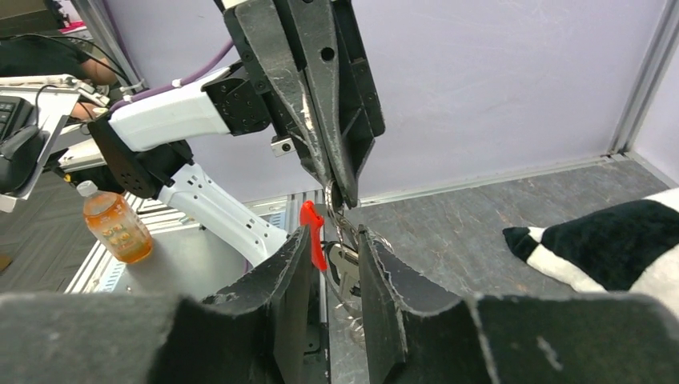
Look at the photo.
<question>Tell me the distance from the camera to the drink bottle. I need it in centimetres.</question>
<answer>About 72.1 cm from the camera.</answer>
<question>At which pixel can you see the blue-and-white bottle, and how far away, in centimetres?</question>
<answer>I don't see any blue-and-white bottle in this image.</answer>
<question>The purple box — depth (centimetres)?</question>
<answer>I can't answer that: there isn't a purple box in the photo.</answer>
